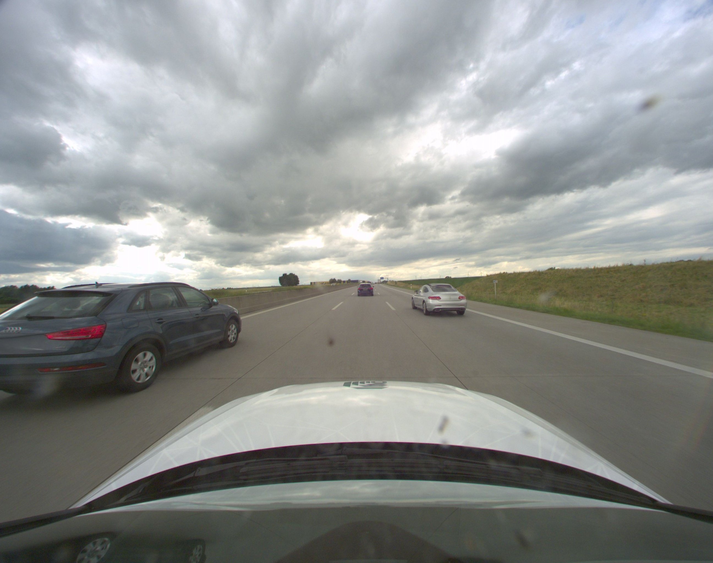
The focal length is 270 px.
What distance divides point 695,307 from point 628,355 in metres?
23.9

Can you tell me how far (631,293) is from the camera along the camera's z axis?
87.5 feet

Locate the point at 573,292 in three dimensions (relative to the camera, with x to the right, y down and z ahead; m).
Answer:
(26.26, 1.48, 33.00)

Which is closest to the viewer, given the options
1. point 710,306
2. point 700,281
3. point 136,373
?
point 136,373

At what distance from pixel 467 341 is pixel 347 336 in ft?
10.6

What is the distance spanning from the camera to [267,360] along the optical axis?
17.4 feet

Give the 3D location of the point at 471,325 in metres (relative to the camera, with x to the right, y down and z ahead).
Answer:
(3.77, 1.54, 9.18)

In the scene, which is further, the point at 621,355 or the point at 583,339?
the point at 583,339

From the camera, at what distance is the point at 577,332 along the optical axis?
763cm

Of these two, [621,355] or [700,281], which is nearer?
[621,355]

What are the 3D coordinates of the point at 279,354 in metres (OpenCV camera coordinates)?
(-1.74, 1.58, 5.70)

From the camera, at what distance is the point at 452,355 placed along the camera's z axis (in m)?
5.56

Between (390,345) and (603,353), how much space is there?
4.32 m

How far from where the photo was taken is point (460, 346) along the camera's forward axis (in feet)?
20.4

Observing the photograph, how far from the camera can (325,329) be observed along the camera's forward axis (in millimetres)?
8714

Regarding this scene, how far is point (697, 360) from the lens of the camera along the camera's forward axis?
481 cm

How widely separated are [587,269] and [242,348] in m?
46.9

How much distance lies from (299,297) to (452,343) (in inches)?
811

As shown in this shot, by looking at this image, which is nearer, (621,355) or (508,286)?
(621,355)

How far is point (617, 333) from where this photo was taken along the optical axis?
24.2 ft

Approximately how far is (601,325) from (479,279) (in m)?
63.6

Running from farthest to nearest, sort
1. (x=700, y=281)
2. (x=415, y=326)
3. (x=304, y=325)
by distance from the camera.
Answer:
1. (x=700, y=281)
2. (x=304, y=325)
3. (x=415, y=326)

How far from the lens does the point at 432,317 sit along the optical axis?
10.8 meters
